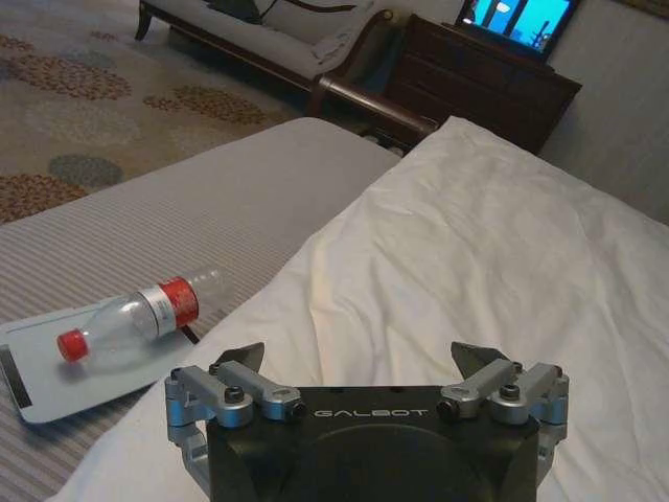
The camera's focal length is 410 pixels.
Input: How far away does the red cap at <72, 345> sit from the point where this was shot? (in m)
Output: 0.425 meters
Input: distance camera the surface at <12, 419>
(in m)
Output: 0.389 meters
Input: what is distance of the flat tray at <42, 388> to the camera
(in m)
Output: 0.413 meters
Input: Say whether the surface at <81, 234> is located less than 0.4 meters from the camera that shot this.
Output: no
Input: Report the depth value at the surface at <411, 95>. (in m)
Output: 2.789 meters
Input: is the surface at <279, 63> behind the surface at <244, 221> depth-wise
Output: yes
